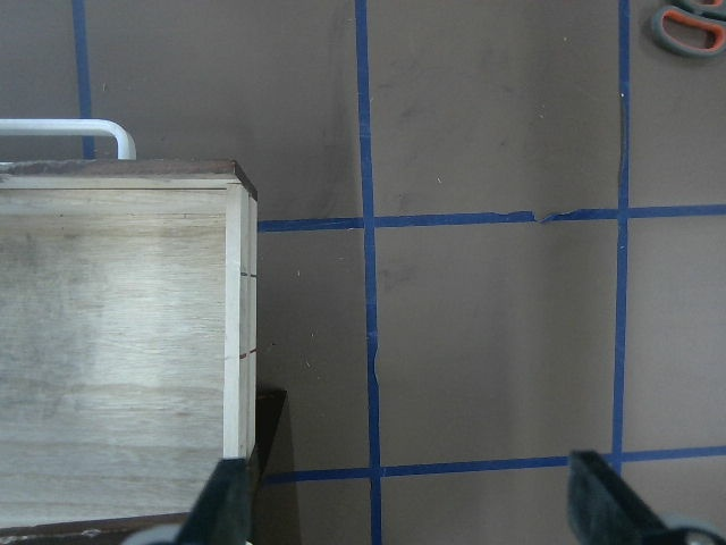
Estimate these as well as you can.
How far must the end effector travel sideways and vertically to aim directly at the handle seen at (11, 127)? A rough figure will do.
9 in left / 5 in up

What's the approach-axis offset to the handle seen at (11, 127) from the fingertips? A rough figure will do.
7 in

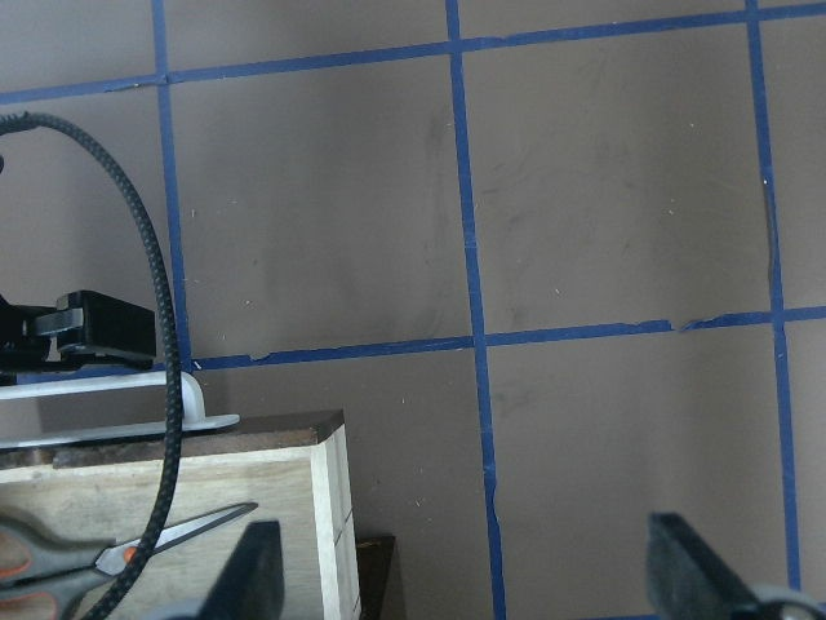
How far must the end effector travel sideways and vertically to aim directly at the handle seen at (44, 556)? A rough figure will do.
10 in left / 5 in down

What's the approach-axis offset to the handle seen at (44, 556) from the fingertips? A rough figure will do.
8 in

